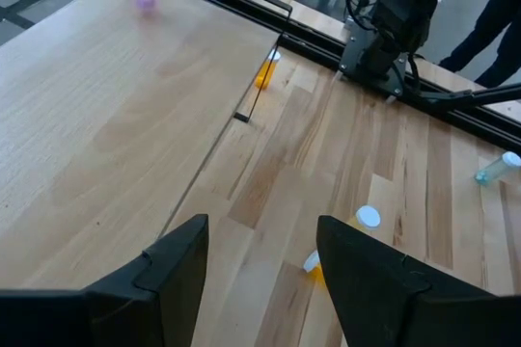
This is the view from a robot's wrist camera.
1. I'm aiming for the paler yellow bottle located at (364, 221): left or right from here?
Right.
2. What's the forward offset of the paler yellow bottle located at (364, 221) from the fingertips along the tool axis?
0.216 meters.
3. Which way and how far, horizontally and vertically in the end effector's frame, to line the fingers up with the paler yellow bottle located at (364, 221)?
Right by 0.128 meters / down by 0.112 meters.
